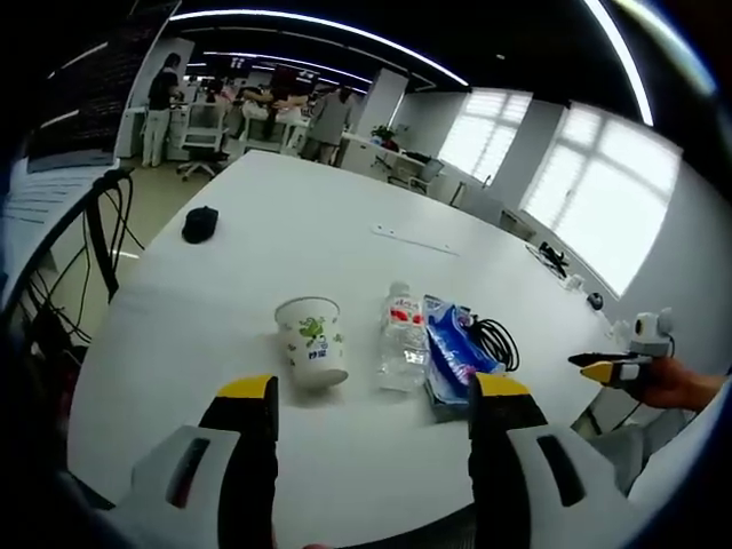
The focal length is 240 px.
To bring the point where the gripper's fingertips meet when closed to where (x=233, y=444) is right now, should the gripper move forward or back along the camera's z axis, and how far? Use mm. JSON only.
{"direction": "back", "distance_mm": 73}

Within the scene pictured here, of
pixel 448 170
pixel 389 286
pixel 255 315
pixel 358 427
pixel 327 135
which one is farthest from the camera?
pixel 448 170

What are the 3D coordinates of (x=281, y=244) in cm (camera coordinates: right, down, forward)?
(-16.5, -4.9, 41.3)

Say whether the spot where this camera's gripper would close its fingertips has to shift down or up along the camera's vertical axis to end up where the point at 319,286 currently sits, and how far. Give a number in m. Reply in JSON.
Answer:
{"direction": "up", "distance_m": 0.027}

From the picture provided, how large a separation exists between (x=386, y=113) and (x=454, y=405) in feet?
20.595

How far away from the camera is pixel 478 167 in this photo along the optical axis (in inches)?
136.25

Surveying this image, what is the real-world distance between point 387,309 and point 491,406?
0.833 ft

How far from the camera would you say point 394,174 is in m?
3.564

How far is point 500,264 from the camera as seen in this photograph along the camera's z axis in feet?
2.658

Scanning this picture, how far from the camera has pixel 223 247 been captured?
34.3 cm

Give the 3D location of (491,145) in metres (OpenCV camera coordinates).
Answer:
(1.926, -2.046, 3.202)

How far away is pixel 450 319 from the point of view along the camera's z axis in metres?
0.355

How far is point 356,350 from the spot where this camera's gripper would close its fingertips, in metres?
0.177

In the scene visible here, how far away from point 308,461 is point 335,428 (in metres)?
0.047

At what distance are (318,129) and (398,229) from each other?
2.355 meters

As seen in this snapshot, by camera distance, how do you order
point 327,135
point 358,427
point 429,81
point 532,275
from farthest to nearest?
point 429,81
point 327,135
point 532,275
point 358,427

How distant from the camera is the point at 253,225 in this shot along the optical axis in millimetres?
424

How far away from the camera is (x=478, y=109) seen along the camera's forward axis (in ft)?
11.426

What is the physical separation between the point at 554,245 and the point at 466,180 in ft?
6.450

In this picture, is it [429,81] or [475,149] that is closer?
[475,149]

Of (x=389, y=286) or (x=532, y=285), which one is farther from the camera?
(x=532, y=285)

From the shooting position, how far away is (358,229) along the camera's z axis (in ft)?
1.891

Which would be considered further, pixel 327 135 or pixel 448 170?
pixel 448 170

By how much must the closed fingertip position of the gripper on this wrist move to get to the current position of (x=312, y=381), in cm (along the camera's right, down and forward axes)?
(-5.4, 5.3, 8.2)

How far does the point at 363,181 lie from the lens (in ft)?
3.251

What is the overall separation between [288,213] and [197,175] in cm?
263.3

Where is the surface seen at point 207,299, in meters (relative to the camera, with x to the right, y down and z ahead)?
(-0.213, 0.036, 0.257)
